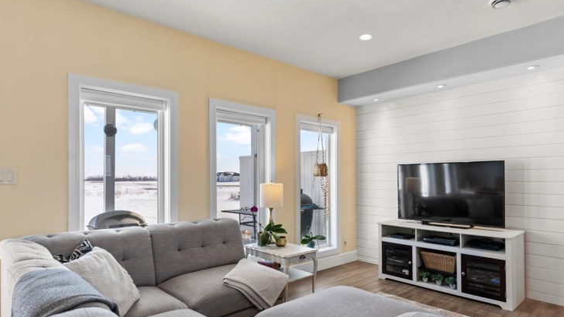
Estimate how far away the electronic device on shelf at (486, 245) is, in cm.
355.5
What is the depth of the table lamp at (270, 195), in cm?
362.9
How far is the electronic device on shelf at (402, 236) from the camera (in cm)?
421.7
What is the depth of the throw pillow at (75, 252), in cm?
228.2
